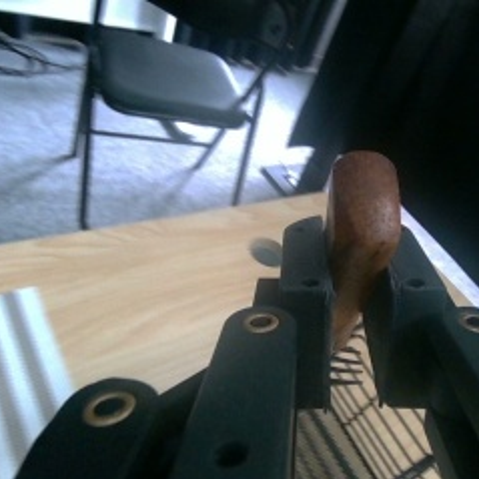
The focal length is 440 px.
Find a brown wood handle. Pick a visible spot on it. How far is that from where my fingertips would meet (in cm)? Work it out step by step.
Where the fingertips would meet: at (342, 265), depth ≈ 11.2 cm
Brown wood handle: at (363, 215), depth ≈ 8.0 cm
Ahead = object depth − fingertip depth = 8.0 − 11.2 = -3.2 cm
Right of the fingertips ≈ 0.1 cm
Down from the fingertips ≈ -1.1 cm
Straight-line distance = √(ahead² + right² + down²) = √((-3.2)² + 0.1² + (-1.1)²) = 3.4 cm
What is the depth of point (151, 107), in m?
1.017
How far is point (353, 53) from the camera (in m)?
1.430
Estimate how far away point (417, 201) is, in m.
1.582
